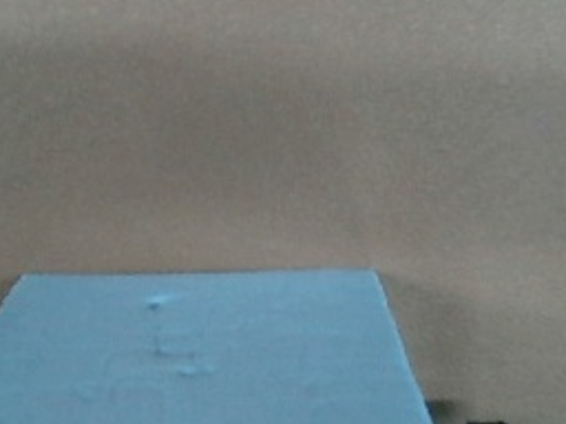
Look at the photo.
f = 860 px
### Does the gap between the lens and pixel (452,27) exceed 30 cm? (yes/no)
no

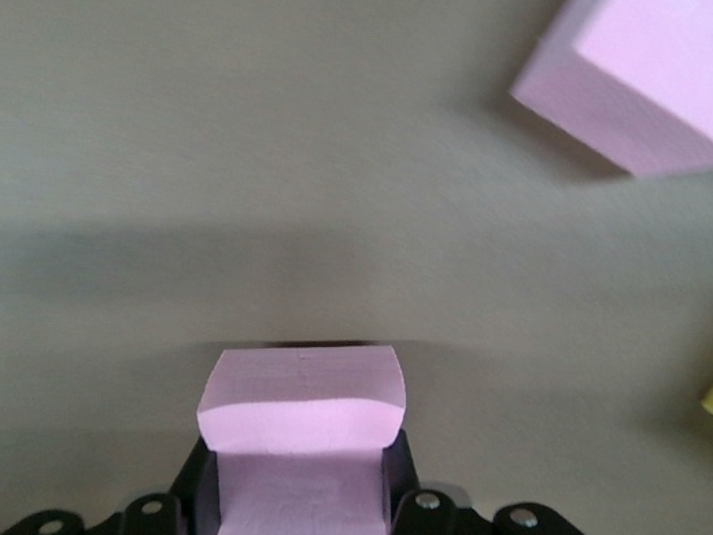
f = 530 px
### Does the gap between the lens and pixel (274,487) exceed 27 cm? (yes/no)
no

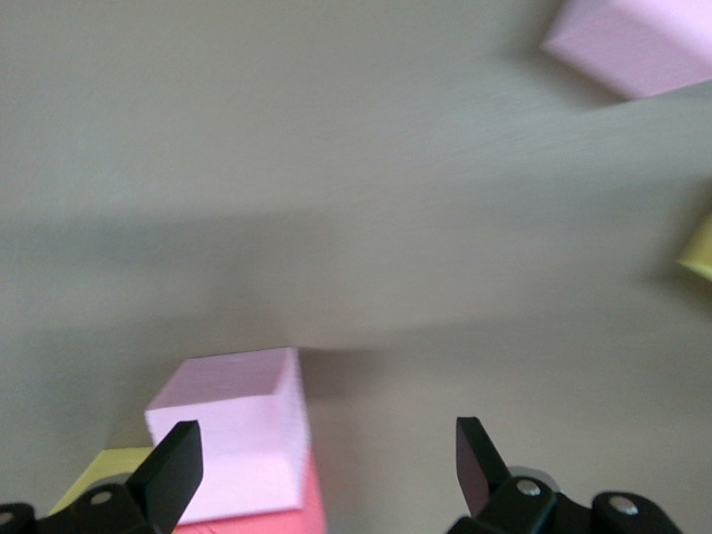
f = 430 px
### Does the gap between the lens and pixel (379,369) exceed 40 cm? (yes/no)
no

